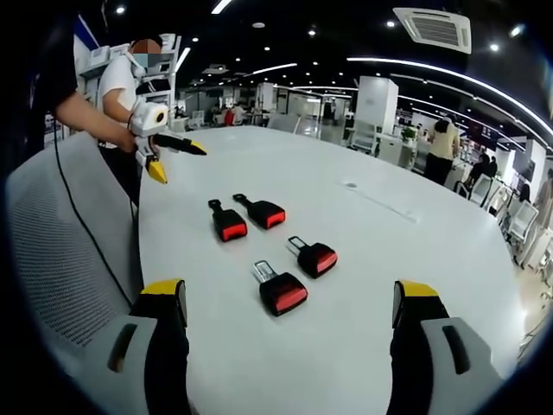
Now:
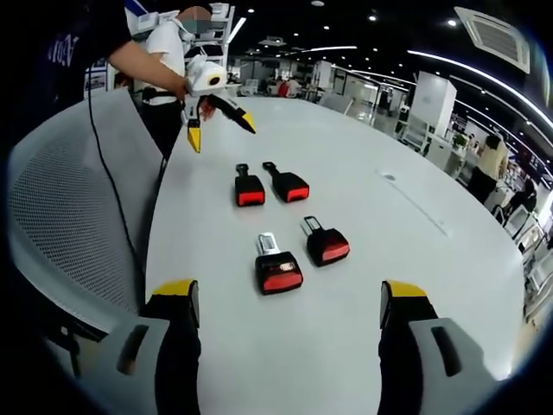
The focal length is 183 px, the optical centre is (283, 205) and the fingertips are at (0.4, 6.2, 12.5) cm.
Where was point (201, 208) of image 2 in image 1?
[188, 249]
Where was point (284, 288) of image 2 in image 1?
[293, 305]
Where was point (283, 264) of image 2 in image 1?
[286, 284]
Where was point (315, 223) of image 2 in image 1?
[299, 242]
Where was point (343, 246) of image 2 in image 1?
[331, 256]
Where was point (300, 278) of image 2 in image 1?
[305, 292]
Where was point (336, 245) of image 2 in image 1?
[325, 256]
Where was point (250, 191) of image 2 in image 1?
[231, 225]
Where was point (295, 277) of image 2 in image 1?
[300, 292]
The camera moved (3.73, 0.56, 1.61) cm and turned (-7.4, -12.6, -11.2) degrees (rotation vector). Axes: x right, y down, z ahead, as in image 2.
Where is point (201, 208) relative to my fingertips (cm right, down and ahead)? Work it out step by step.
In image 1: (188, 249)
Lens distortion: too large to triangulate
Depth ≈ 31.2 cm
Right of the camera ≈ -14.9 cm
Down from the camera ≈ 0.6 cm
From the fingertips = (right, down, depth) − fingertips = (-14.9, 0.6, 31.2) − (0.4, 6.2, 12.5) = (-15.3, -5.6, 18.7) cm
Would closing now pinch that exact spot? no
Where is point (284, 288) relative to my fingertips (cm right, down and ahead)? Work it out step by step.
In image 1: (293, 305)
Lens distortion: significant, but it mostly cancels in the depth
Without the rotation = (293, 305) rotated by (7.4, 12.6, 11.2) degrees = (315, 282)
Disparity in x = 315 − 284 = 31 px
Pixels from centre = 315 − 283 = 32 px
Depth = (focal length × move right − pixels from centre × move ahead) / disparity = (183 × 3.73 − 32 × 1.61) / 31 = (682.59 − 51.52) / 31 = 631.07 / 31 = 20.4 cm
Right of the camera ≈ 0.1 cm
Down from the camera ≈ 9.9 cm
From the fingertips = (right, down, depth) − fingertips = (0.1, 9.9, 20.4) − (0.4, 6.2, 12.5) = (-0.3, 3.7, 7.9) cm
Would closing now pinch that exact spot? no
